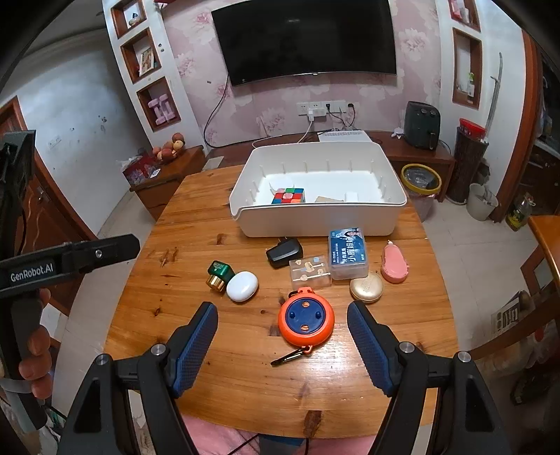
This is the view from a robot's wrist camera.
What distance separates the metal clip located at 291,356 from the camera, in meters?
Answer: The metal clip located at 291,356 sits about 0.260 m away.
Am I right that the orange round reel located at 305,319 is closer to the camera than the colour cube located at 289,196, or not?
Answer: Yes.
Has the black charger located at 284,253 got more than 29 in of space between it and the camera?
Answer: No.
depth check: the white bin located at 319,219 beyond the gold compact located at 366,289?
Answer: Yes.
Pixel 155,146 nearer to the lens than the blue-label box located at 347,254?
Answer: No.
